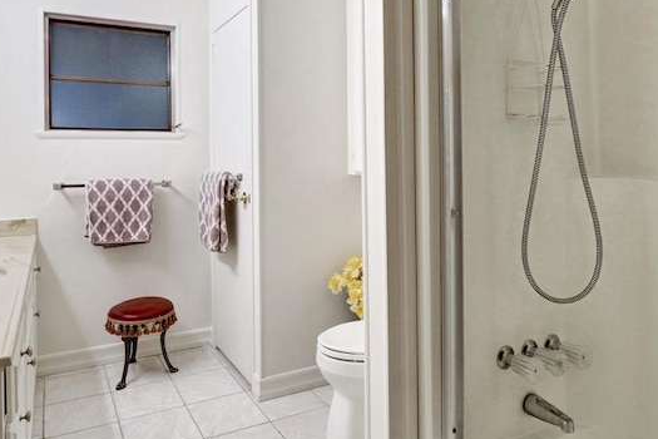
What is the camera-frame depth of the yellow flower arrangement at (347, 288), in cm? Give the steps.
Edges: (358, 256), (359, 319)
Actual size across the view ≈ 32.7 cm
Size in the image = √((359 - 358)² + (319 - 256)²) = 63 px
Focal length ≈ 470 px
Depth = focal length · actual size / size in the image = 470 · 32.7 / 63 = 244.0 cm
